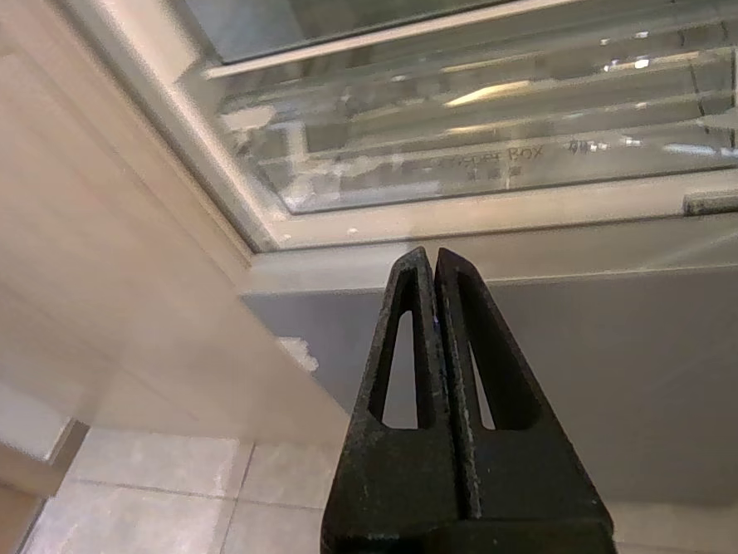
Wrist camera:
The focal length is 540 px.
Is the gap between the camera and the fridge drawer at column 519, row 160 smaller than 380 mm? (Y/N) N
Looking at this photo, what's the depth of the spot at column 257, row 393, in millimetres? approx. 1150 mm
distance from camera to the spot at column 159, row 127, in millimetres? approx. 577 mm
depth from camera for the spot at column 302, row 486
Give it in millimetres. approx. 1328 mm
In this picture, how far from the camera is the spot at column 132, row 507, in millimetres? approx. 1476 mm
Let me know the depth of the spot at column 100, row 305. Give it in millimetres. approx. 936 mm
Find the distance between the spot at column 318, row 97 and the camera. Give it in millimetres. approx. 498 mm
